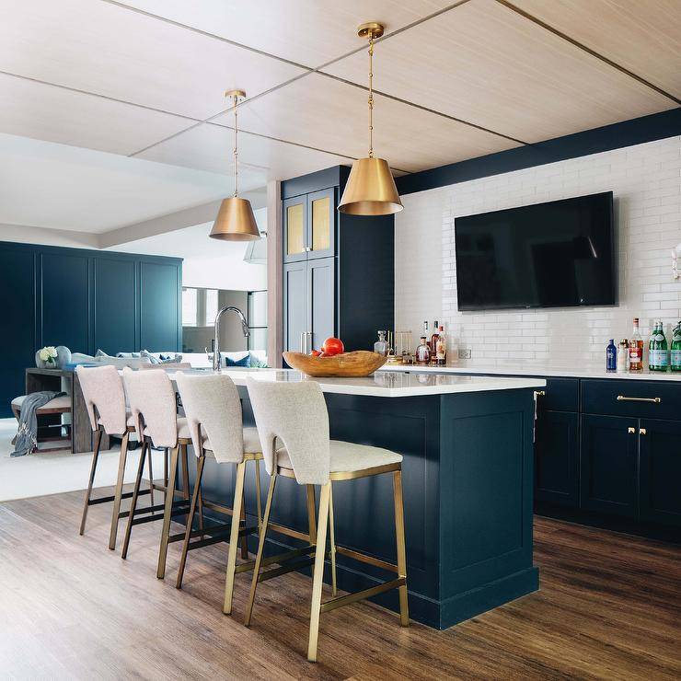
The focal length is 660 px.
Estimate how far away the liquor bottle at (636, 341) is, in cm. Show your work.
Endpoints: (635, 317), (635, 371)
True size ≈ 34.4 cm
Size in the image = 371 - 317 = 54 px
Distance = focal length * true size / size in the image = 660 * 34.4 / 54 = 420.4 cm
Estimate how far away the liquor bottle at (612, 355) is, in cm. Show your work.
Endpoints: (611, 338), (611, 372)
True size ≈ 21.8 cm
Size in the image = 372 - 338 = 34 px
Distance = focal length * true size / size in the image = 660 * 21.8 / 34 = 423.2 cm
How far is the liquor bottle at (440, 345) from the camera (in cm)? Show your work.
Endpoints: (441, 324), (441, 365)
True size ≈ 33.8 cm
Size in the image = 365 - 324 = 41 px
Distance = focal length * true size / size in the image = 660 * 33.8 / 41 = 544.1 cm
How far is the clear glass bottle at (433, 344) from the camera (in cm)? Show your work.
Endpoints: (435, 320), (431, 362)
True size ≈ 34.9 cm
Size in the image = sqrt((435 - 431)^2 + (362 - 320)^2) = 42 px
Distance = focal length * true size / size in the image = 660 * 34.9 / 42 = 548.4 cm
